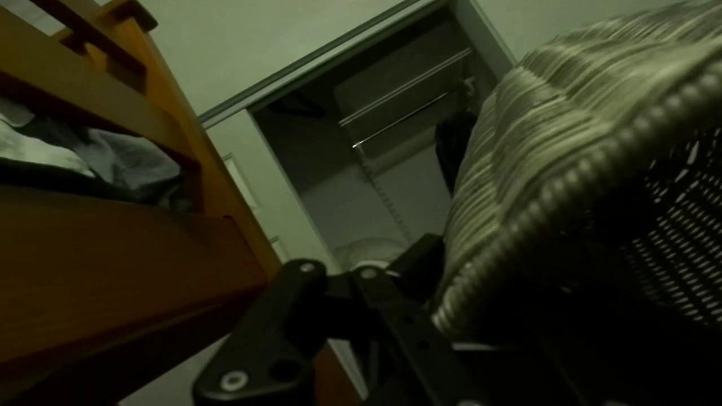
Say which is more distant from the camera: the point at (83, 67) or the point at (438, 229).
The point at (438, 229)

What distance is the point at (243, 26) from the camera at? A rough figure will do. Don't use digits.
Four feet

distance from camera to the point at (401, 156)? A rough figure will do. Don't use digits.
Six feet

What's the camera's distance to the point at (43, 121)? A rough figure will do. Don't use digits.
One foot

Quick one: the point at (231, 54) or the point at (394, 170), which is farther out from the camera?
The point at (394, 170)

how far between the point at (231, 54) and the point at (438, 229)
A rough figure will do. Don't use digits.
Four feet

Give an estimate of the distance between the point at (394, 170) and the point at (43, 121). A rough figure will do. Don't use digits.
Five feet

